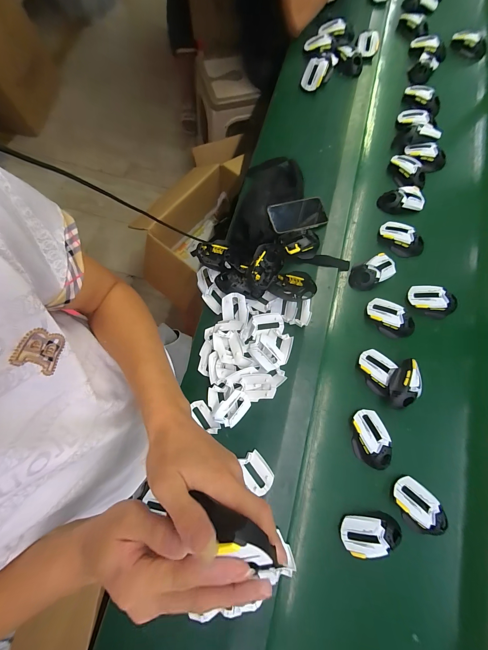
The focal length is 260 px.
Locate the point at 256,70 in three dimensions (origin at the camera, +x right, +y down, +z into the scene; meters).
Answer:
(0.052, -1.056, 1.086)

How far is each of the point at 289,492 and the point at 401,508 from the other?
0.716 feet

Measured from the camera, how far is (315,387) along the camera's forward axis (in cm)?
59.9

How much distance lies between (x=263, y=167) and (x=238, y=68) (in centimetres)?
82.7

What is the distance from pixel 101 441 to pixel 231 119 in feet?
4.466

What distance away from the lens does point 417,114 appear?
2.460 ft

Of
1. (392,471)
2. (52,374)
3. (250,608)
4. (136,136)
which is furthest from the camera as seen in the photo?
(136,136)

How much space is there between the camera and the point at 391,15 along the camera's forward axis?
900 mm

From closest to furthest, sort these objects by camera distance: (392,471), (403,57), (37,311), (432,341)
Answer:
(37,311)
(392,471)
(432,341)
(403,57)

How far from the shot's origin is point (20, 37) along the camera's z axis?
1.295 m

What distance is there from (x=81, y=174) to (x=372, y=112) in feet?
4.928

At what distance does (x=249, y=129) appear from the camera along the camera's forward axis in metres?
1.209

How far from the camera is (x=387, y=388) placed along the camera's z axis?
1.859 ft

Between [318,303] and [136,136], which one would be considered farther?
[136,136]

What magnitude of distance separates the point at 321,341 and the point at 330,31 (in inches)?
38.79

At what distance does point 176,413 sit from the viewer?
266mm

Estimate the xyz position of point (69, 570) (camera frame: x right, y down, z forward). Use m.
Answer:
(-0.155, 0.218, 0.233)

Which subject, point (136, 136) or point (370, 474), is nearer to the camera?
point (370, 474)

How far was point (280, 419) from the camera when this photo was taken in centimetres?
56.7

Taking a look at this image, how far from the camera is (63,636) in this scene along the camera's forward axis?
63.5cm

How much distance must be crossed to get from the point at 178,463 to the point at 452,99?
55.15 inches

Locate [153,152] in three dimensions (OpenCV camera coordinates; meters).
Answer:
(-0.523, -0.997, 1.512)
